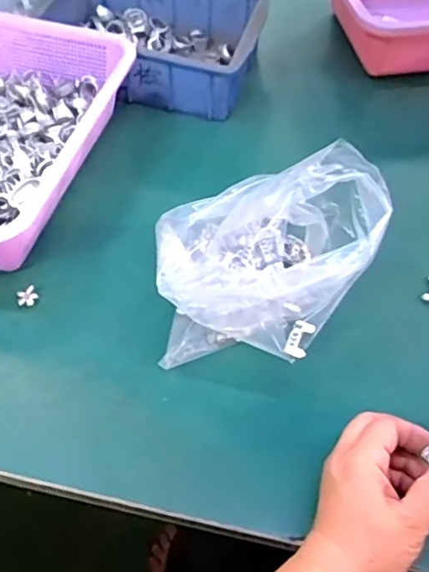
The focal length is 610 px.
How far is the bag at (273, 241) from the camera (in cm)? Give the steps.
Opposite edges: (154, 229), (386, 229)
Actual span ≈ 18.6 cm
Apparent span = 386 - 154 = 232 px
Distance = focal length · actual span / apparent span = 610 · 18.6 / 232 = 48.9 cm
